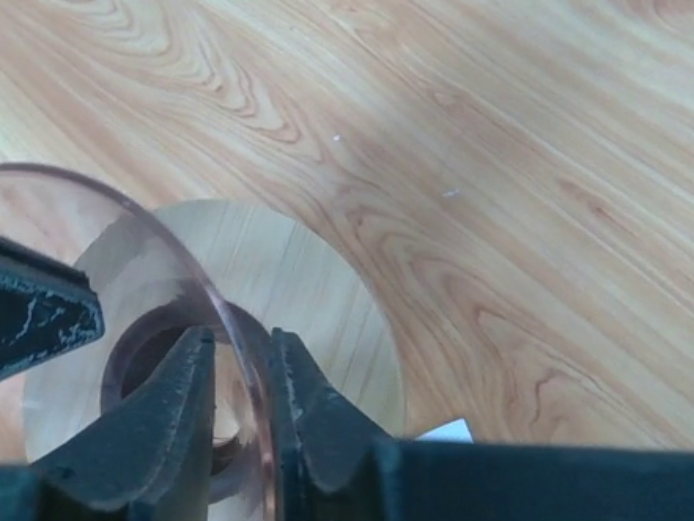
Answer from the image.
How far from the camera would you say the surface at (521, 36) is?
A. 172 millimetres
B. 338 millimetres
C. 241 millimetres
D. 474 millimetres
B

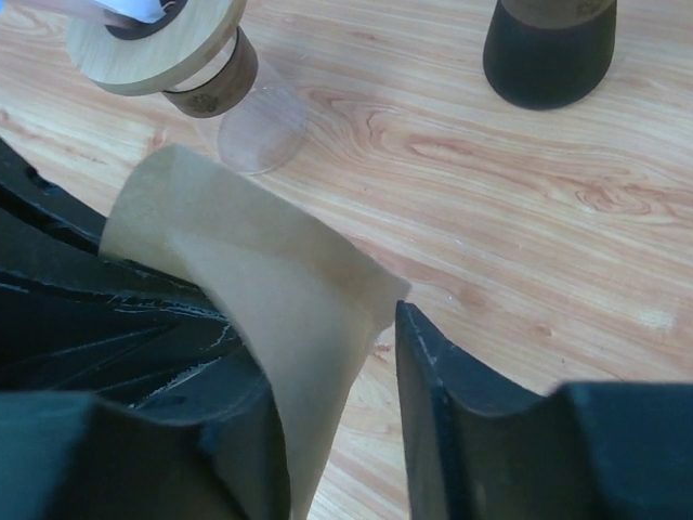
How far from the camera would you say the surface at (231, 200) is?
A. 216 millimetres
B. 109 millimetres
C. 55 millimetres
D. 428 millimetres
B

